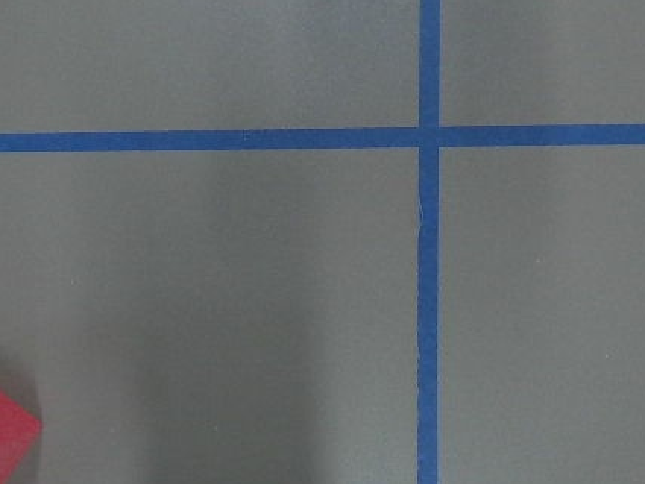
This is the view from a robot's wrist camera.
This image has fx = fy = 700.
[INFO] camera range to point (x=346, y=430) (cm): 35
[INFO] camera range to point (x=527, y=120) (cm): 35
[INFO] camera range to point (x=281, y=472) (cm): 35
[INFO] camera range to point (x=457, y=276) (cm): 35
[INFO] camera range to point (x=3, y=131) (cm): 37
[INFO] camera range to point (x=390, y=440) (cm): 35
